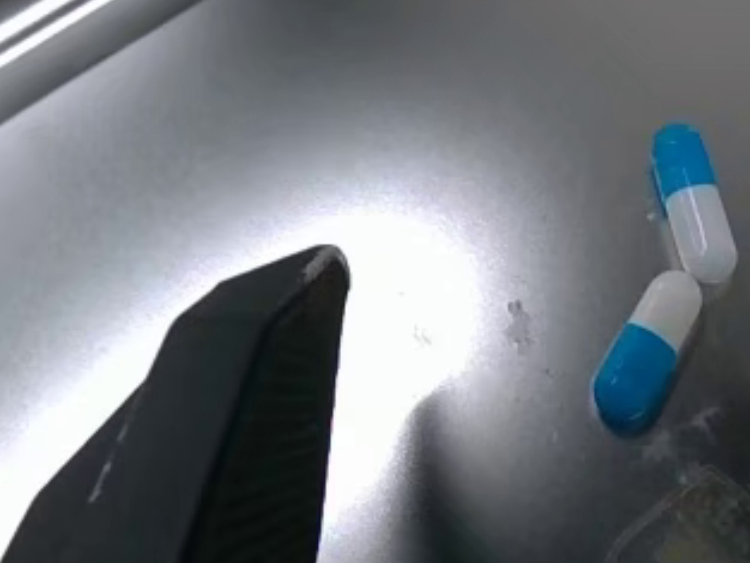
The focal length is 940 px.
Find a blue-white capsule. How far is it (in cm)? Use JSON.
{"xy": [633, 382], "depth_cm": 11.7}
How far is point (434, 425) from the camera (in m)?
0.122
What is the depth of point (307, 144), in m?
0.145
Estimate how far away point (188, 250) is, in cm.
13.8
